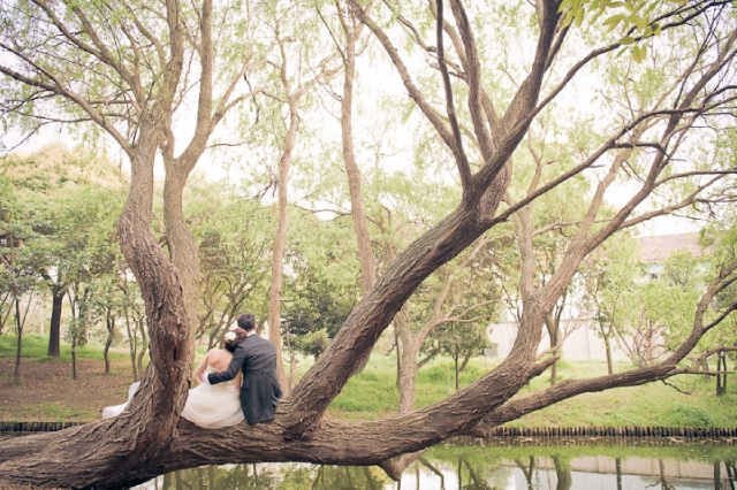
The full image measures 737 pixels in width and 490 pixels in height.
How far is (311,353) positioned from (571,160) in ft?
35.3

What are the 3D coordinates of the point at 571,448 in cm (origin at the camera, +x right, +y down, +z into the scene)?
(461, 461, 1267)

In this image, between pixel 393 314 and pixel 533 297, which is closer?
pixel 393 314

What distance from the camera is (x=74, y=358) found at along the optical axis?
16203 millimetres

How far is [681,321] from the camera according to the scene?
13141 mm

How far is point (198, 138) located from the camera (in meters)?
7.66

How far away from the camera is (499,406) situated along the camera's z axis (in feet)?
16.6

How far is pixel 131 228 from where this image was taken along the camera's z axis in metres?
4.05

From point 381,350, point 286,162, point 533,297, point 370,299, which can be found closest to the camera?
point 370,299

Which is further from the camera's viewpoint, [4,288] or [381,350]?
[381,350]

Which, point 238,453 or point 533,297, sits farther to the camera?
point 533,297

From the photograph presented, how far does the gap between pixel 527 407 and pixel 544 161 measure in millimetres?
6753

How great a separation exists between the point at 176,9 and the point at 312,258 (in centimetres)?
753

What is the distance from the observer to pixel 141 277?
3768mm

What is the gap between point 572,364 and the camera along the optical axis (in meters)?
19.7

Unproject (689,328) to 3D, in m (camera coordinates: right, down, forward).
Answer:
(7.43, 1.93, 12.95)

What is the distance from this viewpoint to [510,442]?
13.2m

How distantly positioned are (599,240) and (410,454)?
328cm

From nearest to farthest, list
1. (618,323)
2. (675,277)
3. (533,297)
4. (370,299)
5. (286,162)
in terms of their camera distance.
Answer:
(370,299) < (533,297) < (286,162) < (618,323) < (675,277)

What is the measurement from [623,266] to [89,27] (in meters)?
12.9

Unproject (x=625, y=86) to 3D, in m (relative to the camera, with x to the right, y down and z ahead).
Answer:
(3.41, -2.10, 7.42)

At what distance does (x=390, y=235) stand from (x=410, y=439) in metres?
8.11

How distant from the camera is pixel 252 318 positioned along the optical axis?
4.99 metres
